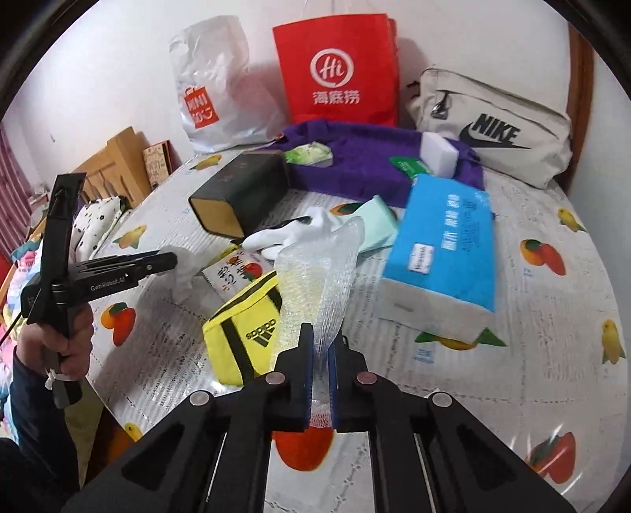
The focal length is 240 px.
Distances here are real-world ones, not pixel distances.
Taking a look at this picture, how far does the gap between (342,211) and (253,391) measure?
0.850 feet

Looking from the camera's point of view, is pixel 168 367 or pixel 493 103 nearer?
pixel 168 367

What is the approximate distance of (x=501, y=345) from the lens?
162 millimetres

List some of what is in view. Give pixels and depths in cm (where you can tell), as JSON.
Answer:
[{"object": "Nike bag", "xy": [493, 130], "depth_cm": 29.8}, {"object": "mint cloth", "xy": [379, 225], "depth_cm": 25.1}, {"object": "blue tissue pack", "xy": [446, 245], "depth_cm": 16.6}, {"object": "white sponge", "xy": [438, 154], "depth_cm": 30.2}, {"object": "clear mesh foam wrap", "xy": [320, 268]}, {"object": "purple towel", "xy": [355, 158], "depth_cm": 38.0}]

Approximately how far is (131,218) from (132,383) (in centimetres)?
35.8

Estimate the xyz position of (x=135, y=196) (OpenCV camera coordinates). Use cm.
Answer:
(-82.1, -31.9, 81.5)

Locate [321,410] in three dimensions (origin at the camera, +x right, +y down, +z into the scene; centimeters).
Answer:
(0.0, 7.5, 11.2)

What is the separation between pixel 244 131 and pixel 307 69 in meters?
0.192

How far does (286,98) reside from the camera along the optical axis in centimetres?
47.3

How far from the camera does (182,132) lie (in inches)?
26.04

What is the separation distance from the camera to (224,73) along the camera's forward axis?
33.2 centimetres

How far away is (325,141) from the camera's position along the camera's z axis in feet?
1.431

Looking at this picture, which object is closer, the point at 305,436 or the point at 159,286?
the point at 305,436

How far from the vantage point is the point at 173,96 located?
552mm

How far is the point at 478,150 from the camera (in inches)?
13.19

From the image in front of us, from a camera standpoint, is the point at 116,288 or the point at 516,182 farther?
the point at 516,182

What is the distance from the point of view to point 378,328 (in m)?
0.194

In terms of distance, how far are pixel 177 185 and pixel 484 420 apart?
0.603 m
